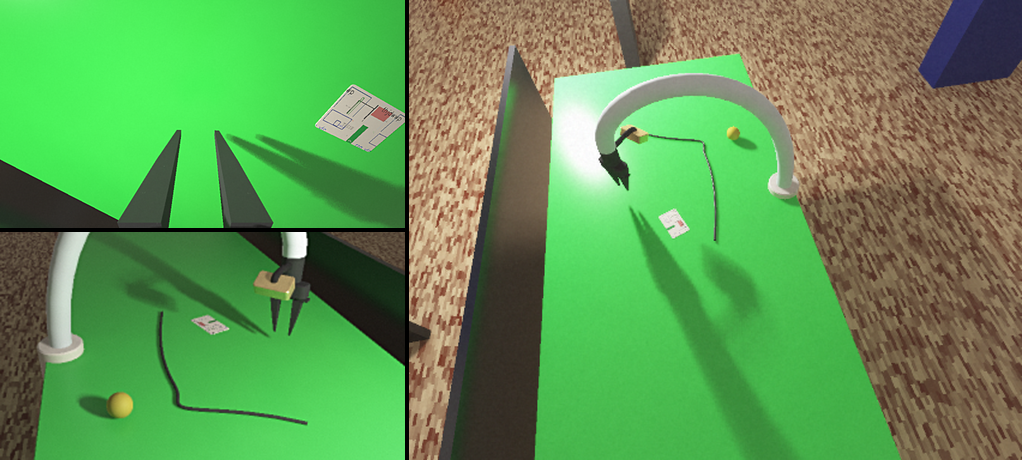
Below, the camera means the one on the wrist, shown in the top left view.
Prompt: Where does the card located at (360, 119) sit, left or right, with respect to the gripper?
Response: Pretty sure it's right.

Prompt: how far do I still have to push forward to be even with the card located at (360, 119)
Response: About 29 mm, forward only.

